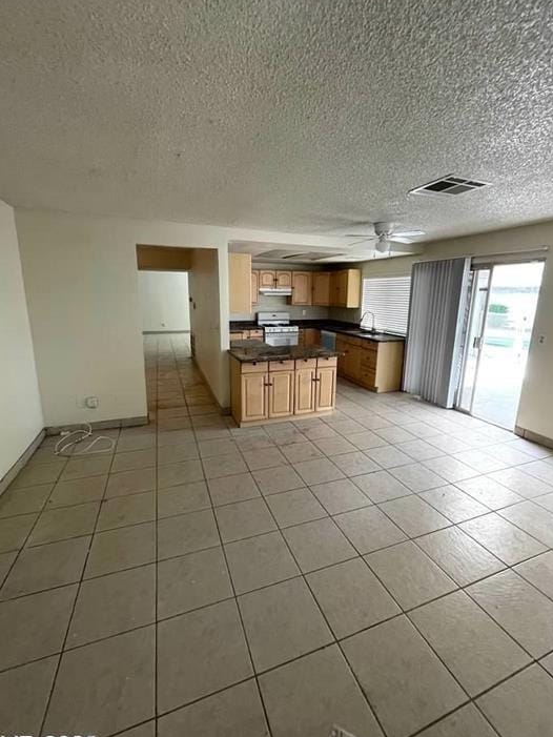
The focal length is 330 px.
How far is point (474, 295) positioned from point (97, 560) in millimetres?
4963

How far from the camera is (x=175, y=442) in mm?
3744

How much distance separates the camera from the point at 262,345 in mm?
4861

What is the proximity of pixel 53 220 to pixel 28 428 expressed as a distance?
2135mm

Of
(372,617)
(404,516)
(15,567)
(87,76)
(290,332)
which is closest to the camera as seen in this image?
(87,76)

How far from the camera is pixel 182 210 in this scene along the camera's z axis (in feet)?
10.8

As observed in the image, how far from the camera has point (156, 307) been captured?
432 inches

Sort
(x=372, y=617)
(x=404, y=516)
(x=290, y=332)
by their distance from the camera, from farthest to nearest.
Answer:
(x=290, y=332) > (x=404, y=516) > (x=372, y=617)

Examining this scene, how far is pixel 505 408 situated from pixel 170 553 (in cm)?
496

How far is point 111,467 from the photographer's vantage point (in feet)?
10.5

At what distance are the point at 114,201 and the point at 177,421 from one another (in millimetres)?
2571

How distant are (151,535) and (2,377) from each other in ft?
6.34

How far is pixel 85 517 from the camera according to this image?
2.51 meters

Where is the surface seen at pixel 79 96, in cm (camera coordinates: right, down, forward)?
(-84, -116, 141)

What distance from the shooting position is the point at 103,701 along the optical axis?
4.57ft

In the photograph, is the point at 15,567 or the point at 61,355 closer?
the point at 15,567

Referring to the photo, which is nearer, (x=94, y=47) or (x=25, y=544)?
(x=94, y=47)

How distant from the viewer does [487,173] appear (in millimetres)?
2145

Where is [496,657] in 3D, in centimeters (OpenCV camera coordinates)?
(103, 134, 154)

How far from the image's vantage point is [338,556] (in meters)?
2.13

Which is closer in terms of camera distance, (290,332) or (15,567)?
(15,567)

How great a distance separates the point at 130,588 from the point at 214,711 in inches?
31.7

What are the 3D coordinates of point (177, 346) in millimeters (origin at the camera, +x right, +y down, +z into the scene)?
(-2782, -633, 9419)
